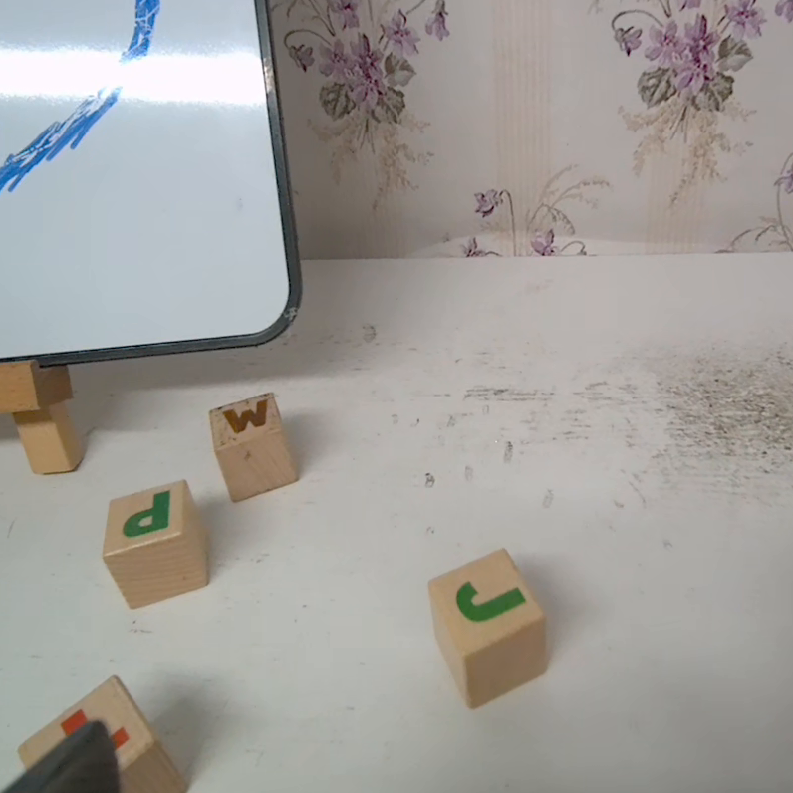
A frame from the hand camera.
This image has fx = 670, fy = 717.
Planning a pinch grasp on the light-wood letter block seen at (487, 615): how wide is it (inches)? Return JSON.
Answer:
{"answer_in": 1.3}
